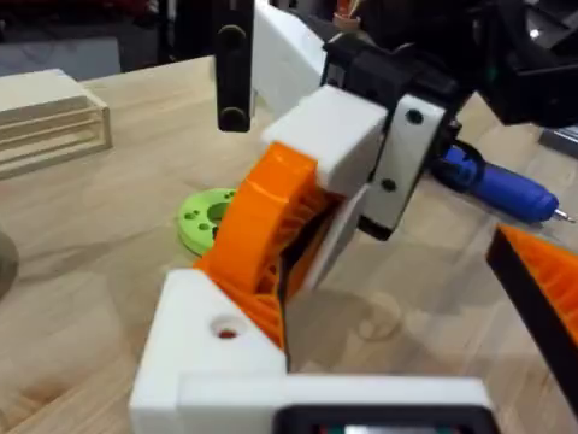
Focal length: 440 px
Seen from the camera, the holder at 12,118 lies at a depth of 0.433 metres.
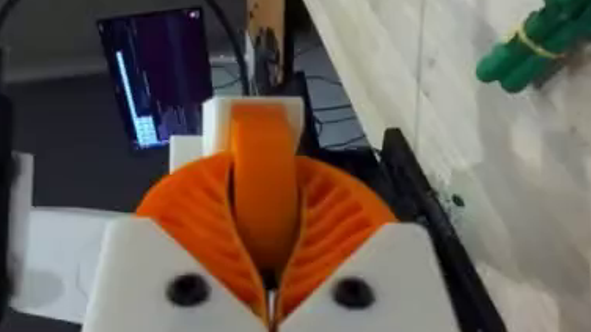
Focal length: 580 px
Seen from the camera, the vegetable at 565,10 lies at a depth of 0.235 metres.
